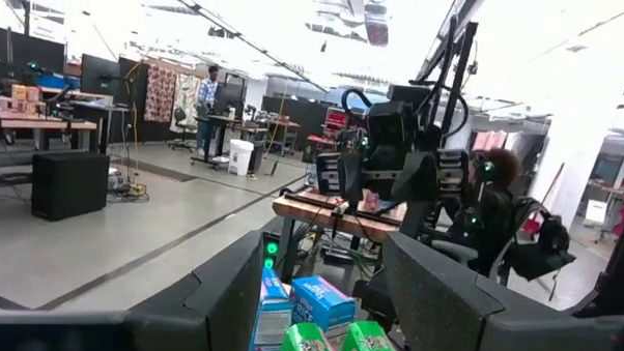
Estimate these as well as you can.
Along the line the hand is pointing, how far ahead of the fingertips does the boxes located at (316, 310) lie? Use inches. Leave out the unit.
8.1

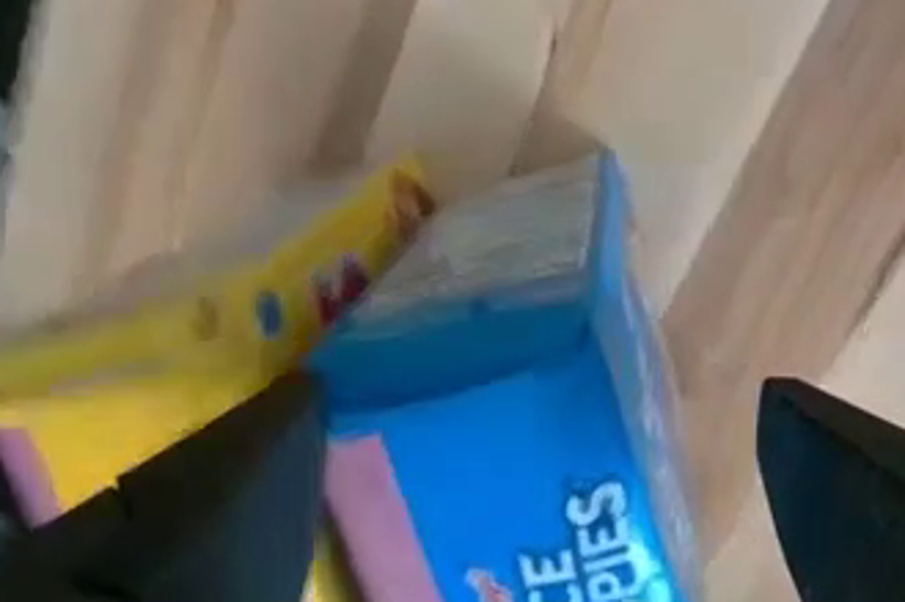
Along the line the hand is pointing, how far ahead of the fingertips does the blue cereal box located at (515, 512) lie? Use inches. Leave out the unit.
0.3

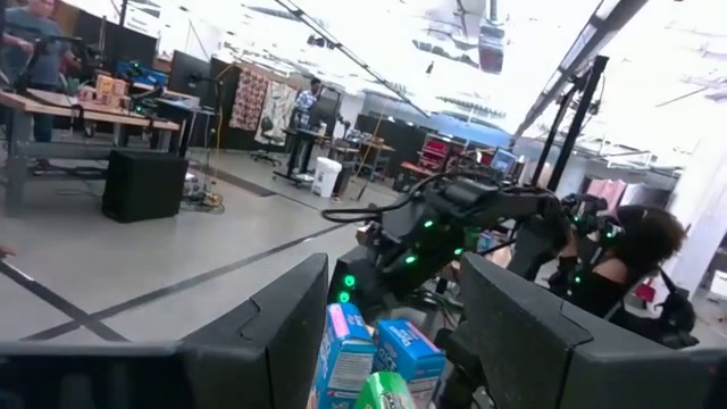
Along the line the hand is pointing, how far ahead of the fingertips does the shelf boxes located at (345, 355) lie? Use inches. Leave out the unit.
6.6

